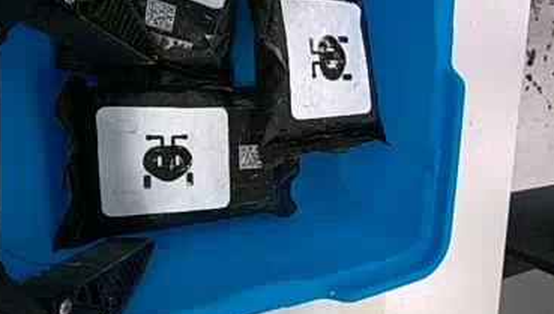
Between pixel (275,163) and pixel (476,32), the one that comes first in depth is pixel (275,163).
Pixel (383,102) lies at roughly 21.4 centimetres from the camera.
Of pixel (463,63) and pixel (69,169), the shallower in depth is pixel (69,169).
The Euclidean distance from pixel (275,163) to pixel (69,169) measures 10.4 centimetres.
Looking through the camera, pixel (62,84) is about 16.1 centimetres away.
